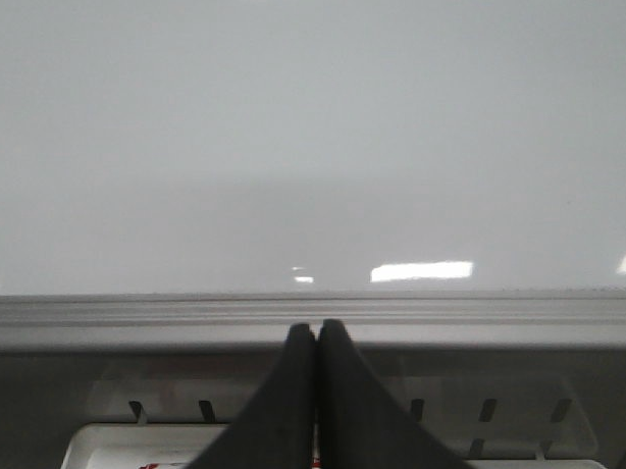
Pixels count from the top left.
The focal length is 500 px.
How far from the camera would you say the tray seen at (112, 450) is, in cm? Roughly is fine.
The depth is 29 cm.
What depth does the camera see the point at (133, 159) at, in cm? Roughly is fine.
Roughly 18 cm.
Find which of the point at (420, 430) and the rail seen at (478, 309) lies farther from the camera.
Looks like the rail seen at (478, 309).
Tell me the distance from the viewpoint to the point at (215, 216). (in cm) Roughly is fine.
Roughly 18 cm.
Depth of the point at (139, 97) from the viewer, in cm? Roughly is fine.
Roughly 18 cm.
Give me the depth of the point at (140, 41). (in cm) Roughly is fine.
It's 19 cm away.
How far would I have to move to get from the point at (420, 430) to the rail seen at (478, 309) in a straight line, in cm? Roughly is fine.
roughly 11 cm
